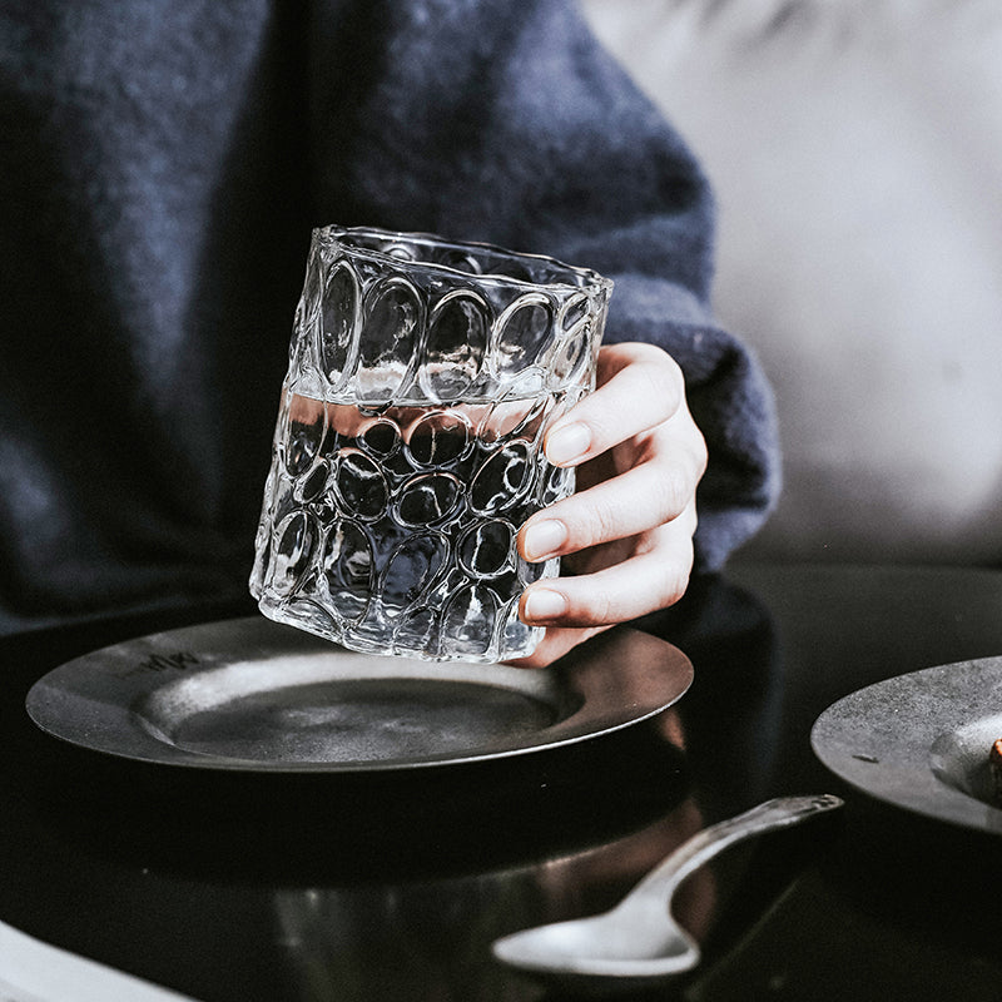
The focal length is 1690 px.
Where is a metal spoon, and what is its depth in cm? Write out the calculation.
Pixel: (646, 909)
Edge pixels: (539, 975), (829, 794)
Apparent size = sqrt((829 - 539)^2 + (975 - 794)^2) = 342 px
Physical size ≈ 6.8 cm
Depth = focal length * physical size / apparent size = 1690 * 6.8 / 342 = 33.6 cm
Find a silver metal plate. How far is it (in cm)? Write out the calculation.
Pixel: (342, 702)
Edge pixels: (26, 702), (688, 686)
Apparent size = sqrt((688 - 26)^2 + (702 - 686)^2) = 662 px
Physical size ≈ 18.4 cm
Depth = focal length * physical size / apparent size = 1690 * 18.4 / 662 = 47.0 cm
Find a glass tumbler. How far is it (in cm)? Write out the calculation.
Pixel: (420, 441)
Edge pixels: (371, 651), (469, 246)
Apparent size = sqrt((469 - 371)^2 + (651 - 246)^2) = 417 px
Physical size ≈ 10.9 cm
Depth = focal length * physical size / apparent size = 1690 * 10.9 / 417 = 44.2 cm
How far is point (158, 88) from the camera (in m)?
0.703
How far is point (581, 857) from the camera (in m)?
0.389
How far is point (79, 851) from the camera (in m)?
0.395
